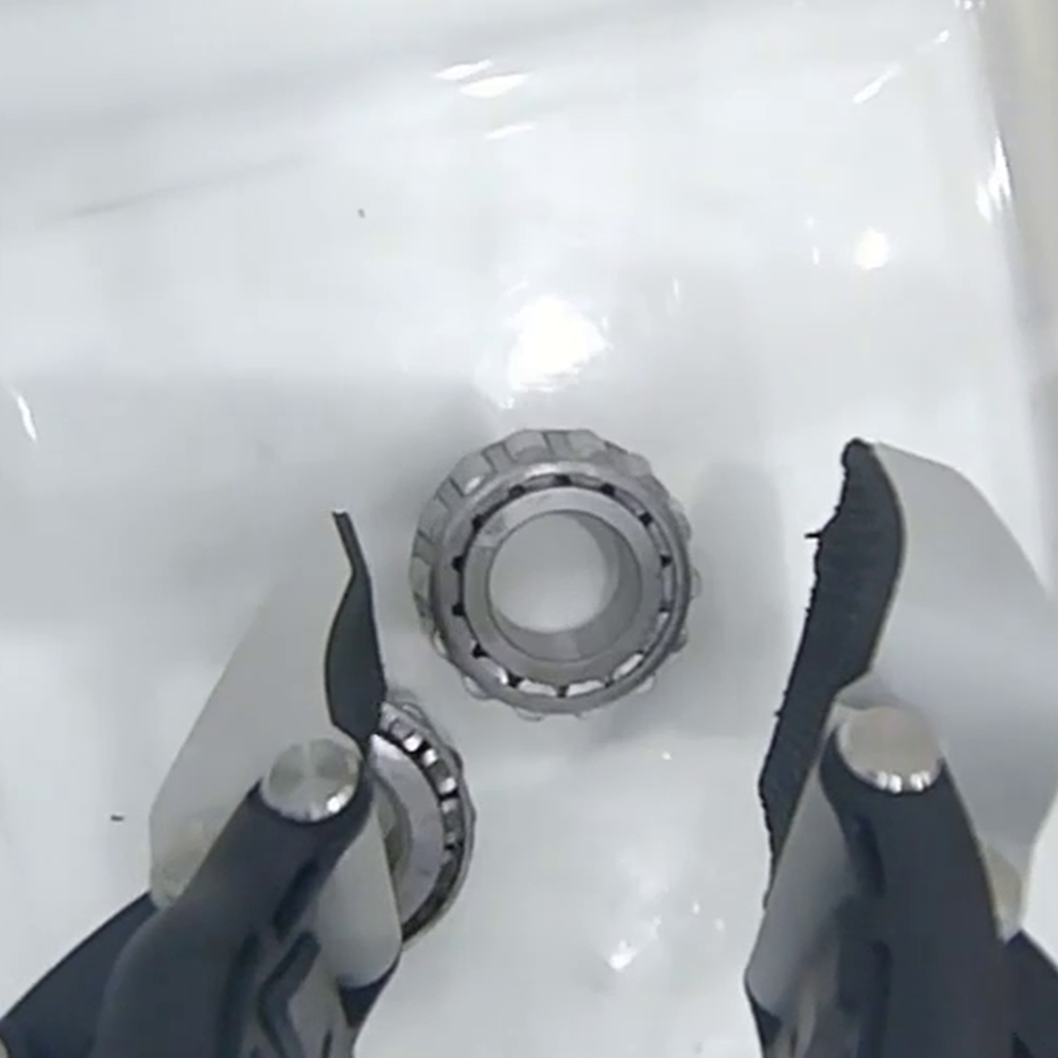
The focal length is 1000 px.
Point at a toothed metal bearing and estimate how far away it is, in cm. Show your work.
Position in the image: (562, 647)
Opposite edges: (492, 446), (618, 698)
Span in the image = sqrt((618 - 492)^2 + (698 - 446)^2) = 282 px
Physical span: about 3.7 cm
Depth = focal length * physical span / span in the image = 1000 * 3.7 / 282 = 13.1 cm
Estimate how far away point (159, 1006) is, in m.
0.068
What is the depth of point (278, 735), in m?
0.093
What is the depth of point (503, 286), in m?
0.135
